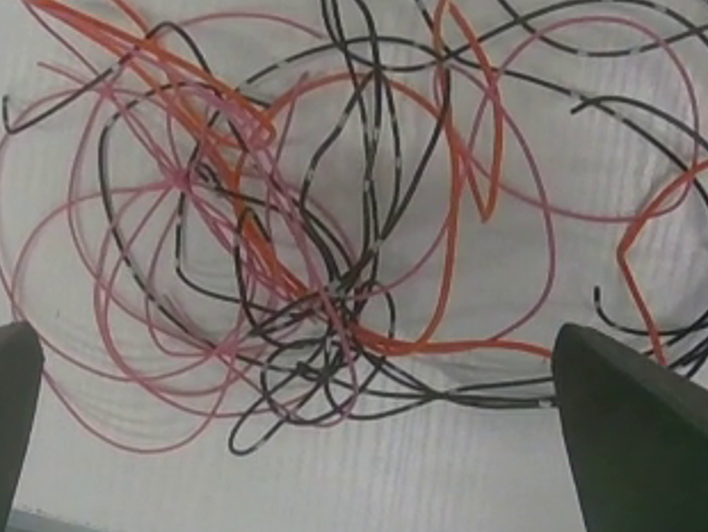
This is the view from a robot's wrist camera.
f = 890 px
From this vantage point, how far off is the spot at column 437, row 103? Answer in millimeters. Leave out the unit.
257

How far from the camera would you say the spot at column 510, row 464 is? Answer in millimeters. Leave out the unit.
281

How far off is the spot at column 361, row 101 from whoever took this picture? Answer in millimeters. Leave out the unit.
261

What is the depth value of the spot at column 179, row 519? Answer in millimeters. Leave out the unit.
299

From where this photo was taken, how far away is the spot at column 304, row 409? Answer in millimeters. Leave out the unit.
289

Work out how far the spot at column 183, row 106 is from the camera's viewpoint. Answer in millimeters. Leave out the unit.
270

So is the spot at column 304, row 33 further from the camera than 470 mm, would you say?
No.

